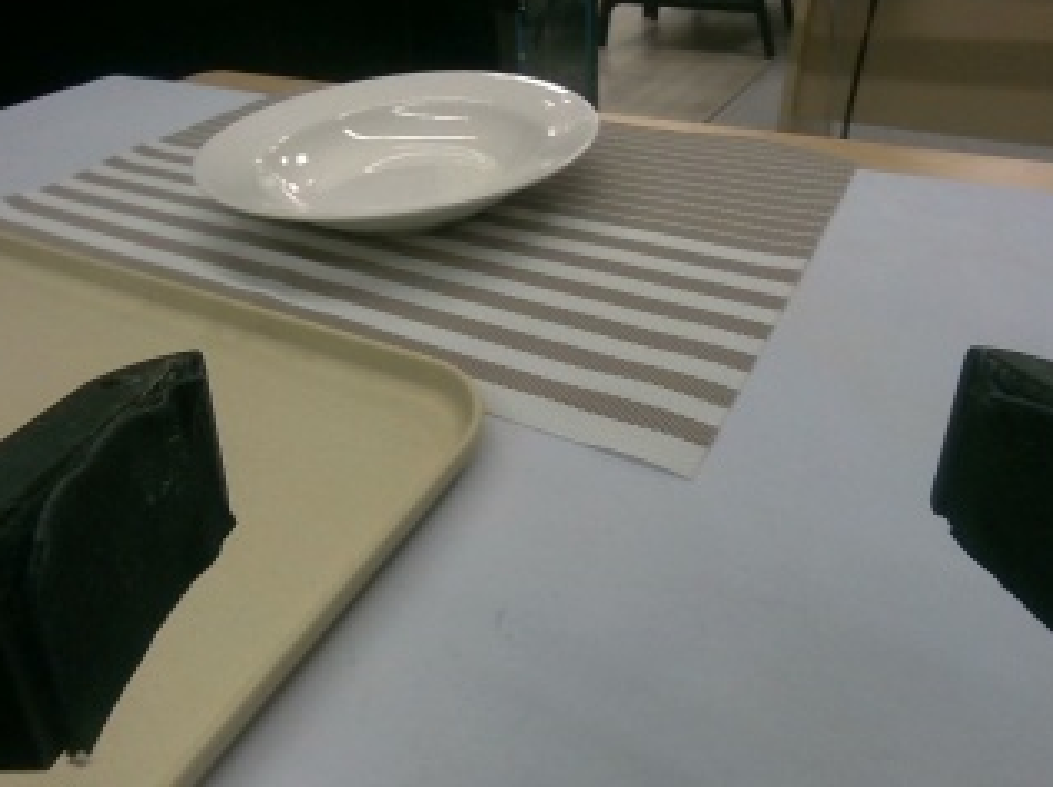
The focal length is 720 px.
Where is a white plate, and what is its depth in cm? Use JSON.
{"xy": [383, 154], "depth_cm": 43.1}
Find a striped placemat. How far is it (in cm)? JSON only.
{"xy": [599, 297], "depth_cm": 31.0}
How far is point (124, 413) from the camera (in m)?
0.072
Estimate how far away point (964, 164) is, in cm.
44.0
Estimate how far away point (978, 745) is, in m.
0.156
